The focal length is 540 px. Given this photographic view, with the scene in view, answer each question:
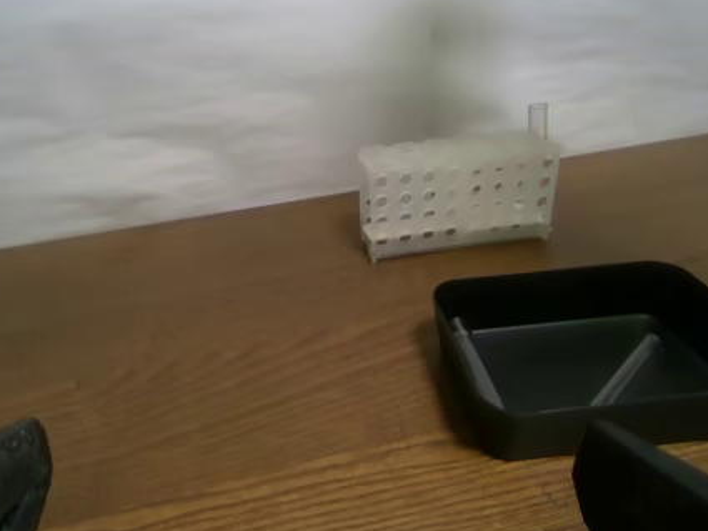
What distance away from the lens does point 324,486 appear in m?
0.302

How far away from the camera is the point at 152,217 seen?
23.86 inches

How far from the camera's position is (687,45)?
2.316ft

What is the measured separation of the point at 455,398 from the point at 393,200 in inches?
7.69

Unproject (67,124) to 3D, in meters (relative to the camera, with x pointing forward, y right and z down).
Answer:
(0.527, -0.295, -0.146)

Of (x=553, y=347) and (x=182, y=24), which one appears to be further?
(x=182, y=24)

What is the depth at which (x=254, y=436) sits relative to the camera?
333 millimetres

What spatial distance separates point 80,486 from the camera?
0.302 meters

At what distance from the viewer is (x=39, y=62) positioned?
49.2 cm

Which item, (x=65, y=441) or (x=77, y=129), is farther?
(x=77, y=129)

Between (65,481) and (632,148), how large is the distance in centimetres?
75.8

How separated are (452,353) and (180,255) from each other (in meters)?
0.308

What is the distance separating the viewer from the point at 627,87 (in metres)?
0.711

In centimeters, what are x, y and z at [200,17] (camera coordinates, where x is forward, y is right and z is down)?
(51.8, -15.2, -24.7)

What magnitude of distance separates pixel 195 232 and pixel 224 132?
115mm

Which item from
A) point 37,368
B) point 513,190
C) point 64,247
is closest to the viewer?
point 37,368

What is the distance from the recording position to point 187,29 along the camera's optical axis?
520mm

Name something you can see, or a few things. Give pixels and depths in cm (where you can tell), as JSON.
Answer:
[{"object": "wooden table", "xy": [120, 353], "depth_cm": 40.6}, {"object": "upright tube", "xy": [538, 124]}, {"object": "white rack", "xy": [457, 198], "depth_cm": 50.1}, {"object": "black tray", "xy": [653, 428]}, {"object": "slanting tube", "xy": [627, 368], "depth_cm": 38.0}]
